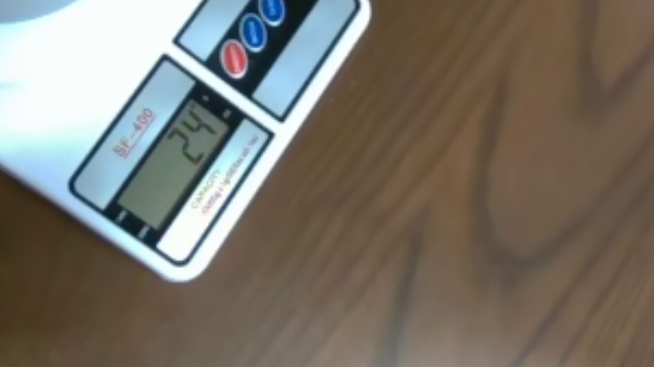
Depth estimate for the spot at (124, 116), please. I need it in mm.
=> Approx. 271 mm.
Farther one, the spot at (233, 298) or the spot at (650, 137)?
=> The spot at (650, 137).
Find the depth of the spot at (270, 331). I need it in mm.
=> Approx. 287 mm.
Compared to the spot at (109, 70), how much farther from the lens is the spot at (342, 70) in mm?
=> Approx. 51 mm.
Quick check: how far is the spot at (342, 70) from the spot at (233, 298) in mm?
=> Approx. 113 mm.
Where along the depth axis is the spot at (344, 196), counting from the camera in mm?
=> Approx. 309 mm.
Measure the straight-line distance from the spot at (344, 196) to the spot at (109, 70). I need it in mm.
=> Approx. 111 mm.
